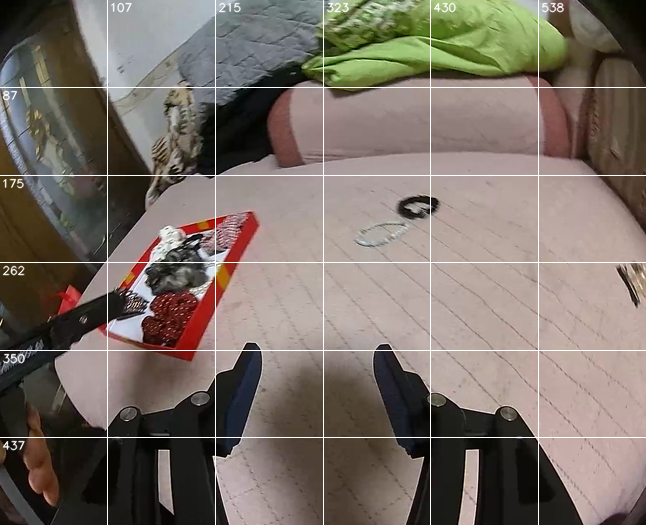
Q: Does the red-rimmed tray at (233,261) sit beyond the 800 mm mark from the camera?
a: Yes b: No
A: b: No
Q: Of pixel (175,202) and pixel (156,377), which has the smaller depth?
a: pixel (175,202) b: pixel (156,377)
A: b: pixel (156,377)
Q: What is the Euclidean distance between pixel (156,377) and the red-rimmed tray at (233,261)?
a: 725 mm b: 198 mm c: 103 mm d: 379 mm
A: b: 198 mm
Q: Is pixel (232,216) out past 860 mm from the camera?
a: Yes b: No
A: b: No
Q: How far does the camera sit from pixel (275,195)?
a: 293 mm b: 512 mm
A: b: 512 mm
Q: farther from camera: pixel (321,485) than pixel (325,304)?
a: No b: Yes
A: a: No
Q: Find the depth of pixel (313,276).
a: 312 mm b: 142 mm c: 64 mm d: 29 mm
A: a: 312 mm
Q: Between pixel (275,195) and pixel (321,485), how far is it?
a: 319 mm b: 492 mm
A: b: 492 mm
